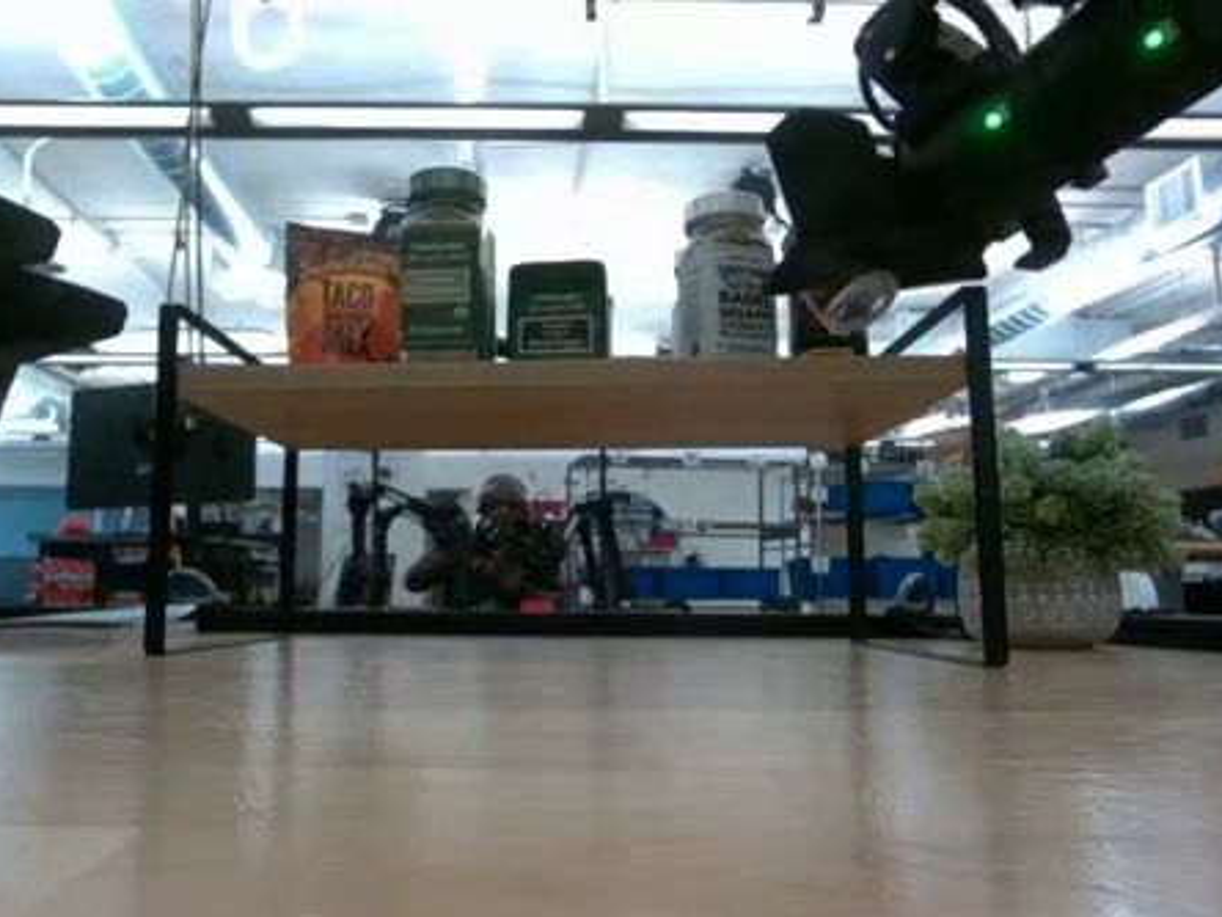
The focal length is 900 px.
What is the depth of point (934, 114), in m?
0.398
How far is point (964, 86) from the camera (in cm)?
38.8
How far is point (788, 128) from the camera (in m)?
0.384
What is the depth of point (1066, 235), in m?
0.448
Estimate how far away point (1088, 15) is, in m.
0.342
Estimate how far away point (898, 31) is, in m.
0.393
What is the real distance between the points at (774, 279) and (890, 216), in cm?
10.2
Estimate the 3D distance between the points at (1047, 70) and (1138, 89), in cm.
3.3
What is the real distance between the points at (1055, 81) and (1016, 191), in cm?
4.6
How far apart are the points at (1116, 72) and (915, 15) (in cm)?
8.8
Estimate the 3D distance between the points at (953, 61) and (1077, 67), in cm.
6.0
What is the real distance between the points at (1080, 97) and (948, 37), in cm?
8.6
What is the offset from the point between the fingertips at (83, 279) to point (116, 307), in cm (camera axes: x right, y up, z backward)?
0.1, -0.4, -2.1
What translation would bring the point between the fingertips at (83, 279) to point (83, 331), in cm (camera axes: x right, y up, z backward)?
-0.9, -1.2, -1.9
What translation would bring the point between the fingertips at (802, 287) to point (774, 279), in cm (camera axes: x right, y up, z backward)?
-2.0, 0.1, 1.4
